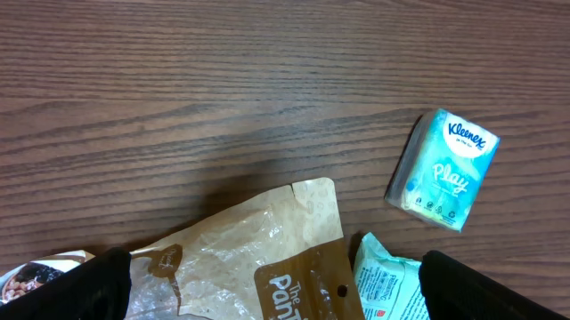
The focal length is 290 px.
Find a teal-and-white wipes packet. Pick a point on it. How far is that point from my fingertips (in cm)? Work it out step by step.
Where the fingertips would meet: at (281, 264), depth: about 9.5 cm
Teal-and-white wipes packet: at (451, 147), depth: about 19.6 cm
Forward = object depth - fingertip depth = 19.6 - 9.5 = 10.1 cm
Right of the fingertips: about 11.6 cm
Down from the fingertips: about -4.3 cm
Total distance = sqrt(forward^2 + right^2 + down^2) = sqrt(10.1^2 + 11.6^2 + (-4.3)^2) = 16.0 cm
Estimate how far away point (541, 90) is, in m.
0.230
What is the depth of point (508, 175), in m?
0.228
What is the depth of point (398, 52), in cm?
22.3
